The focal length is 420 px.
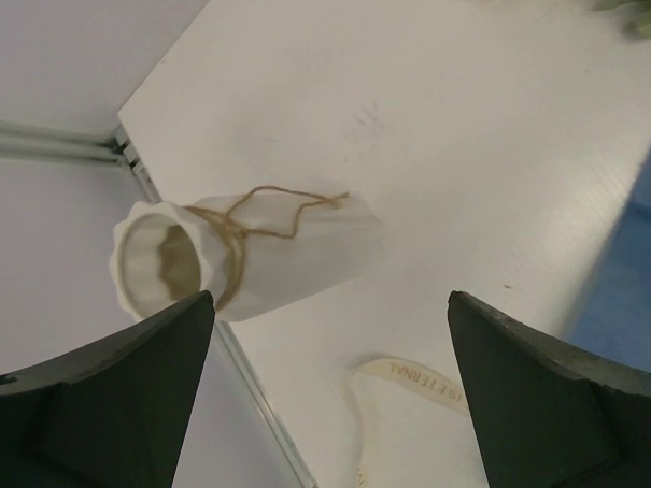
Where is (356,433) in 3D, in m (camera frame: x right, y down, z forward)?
(0.033, 0.199, 0.437)

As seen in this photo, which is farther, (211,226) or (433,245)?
(433,245)

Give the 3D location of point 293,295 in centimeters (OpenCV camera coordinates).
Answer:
(-2.1, 3.4, 28.3)

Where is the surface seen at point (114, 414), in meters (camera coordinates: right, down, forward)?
(-0.042, 0.034, 0.083)

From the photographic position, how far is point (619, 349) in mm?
321

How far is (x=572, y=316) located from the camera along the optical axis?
0.337 m

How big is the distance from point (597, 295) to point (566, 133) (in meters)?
0.130

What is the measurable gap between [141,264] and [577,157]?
1.063 feet

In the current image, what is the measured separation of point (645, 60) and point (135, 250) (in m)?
0.371

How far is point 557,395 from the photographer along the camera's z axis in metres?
0.074

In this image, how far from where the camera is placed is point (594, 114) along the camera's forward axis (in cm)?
31.9

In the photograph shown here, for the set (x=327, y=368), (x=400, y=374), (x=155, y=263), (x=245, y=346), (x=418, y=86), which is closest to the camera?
(x=155, y=263)

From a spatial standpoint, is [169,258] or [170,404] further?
[169,258]

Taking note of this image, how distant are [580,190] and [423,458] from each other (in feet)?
0.932

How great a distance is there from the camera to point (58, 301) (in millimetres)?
436

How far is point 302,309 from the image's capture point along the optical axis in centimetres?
45.4

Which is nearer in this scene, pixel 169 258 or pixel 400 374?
pixel 169 258

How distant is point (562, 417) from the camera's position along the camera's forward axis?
73 mm

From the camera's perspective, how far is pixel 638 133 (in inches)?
12.10

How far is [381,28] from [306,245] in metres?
0.237

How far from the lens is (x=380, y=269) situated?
0.409m

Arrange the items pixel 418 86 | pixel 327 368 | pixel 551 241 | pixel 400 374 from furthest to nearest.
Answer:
pixel 327 368, pixel 400 374, pixel 418 86, pixel 551 241

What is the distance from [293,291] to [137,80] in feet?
1.309
